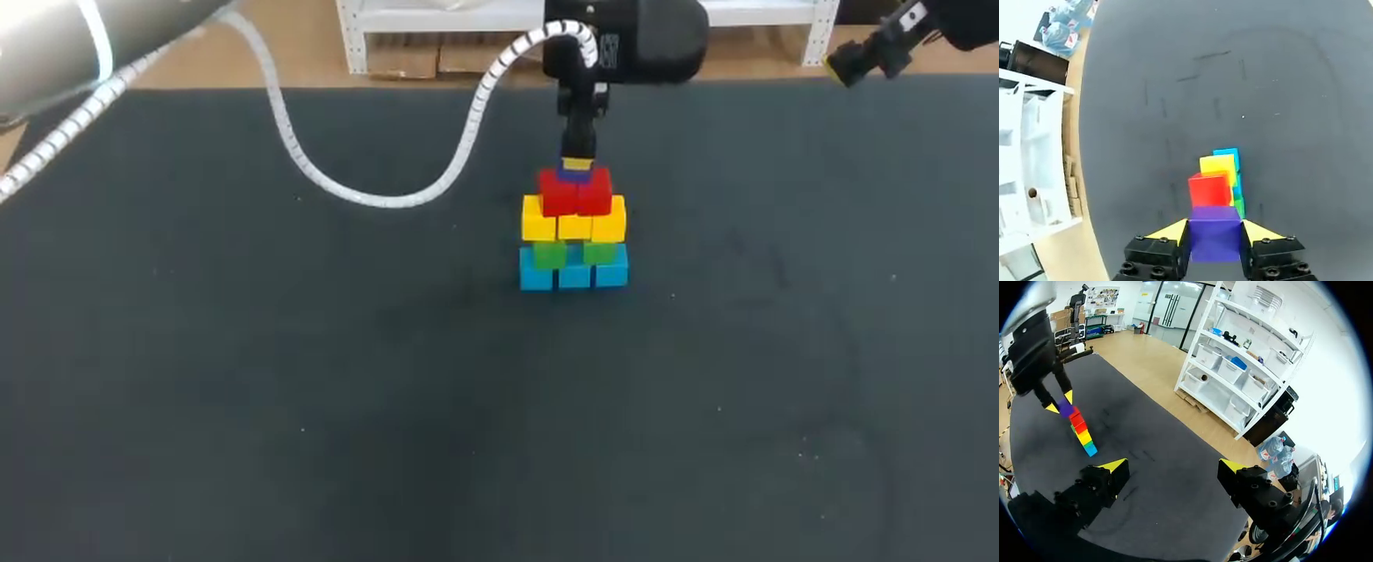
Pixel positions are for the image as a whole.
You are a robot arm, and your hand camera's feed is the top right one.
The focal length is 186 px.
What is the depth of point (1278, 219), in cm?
25.5
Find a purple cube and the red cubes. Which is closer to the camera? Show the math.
Purple cube: pixel (1215, 241), depth: about 10.1 cm
Red cubes: pixel (1209, 189), depth: about 15.1 cm
Depths: 10.1 < 15.1
Answer: purple cube
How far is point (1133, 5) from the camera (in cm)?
29.6
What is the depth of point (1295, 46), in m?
0.242
